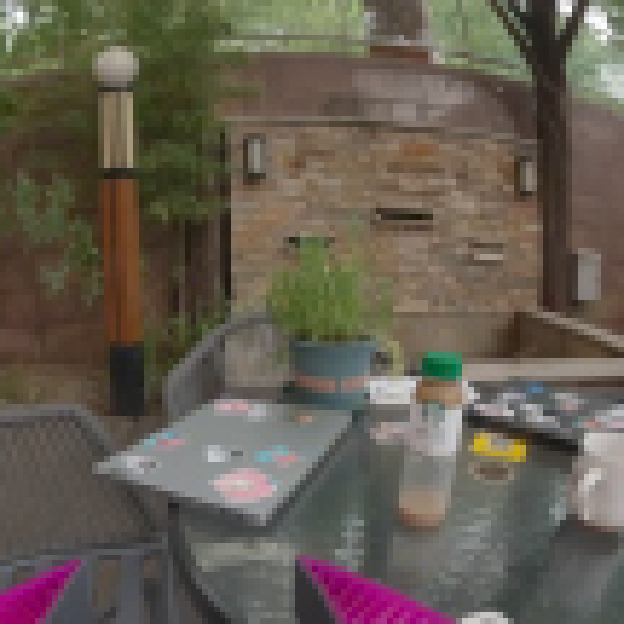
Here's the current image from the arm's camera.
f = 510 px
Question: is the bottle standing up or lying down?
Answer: standing upright

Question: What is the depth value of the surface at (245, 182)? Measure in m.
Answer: 3.27 meters

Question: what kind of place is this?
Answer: it's an outdoor patio with a glass-topped table and a wall behind it.

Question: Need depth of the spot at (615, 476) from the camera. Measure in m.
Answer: 0.42 meters

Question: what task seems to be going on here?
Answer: not clear, nothing is being held

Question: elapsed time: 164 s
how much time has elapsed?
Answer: 164 seconds

